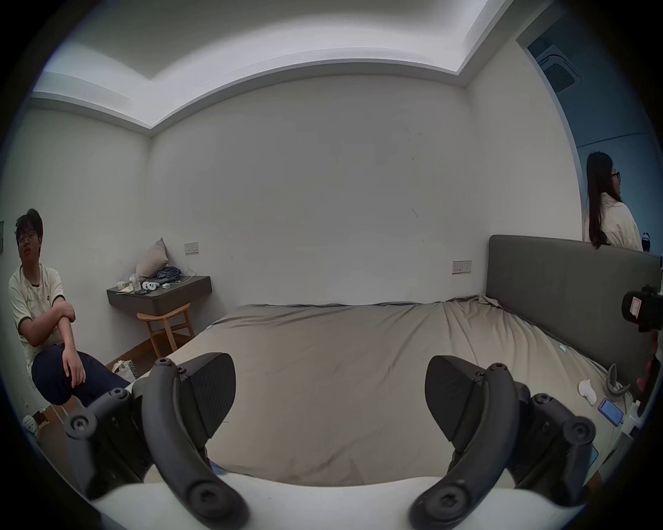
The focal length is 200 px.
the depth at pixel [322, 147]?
4.0 feet
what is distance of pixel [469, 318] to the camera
3.2 feet
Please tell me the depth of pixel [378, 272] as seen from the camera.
4.4 feet
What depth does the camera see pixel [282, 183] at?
4.2 feet
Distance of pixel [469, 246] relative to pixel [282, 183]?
4.8 feet
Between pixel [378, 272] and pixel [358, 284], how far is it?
0.5 feet
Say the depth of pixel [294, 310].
4.4 feet
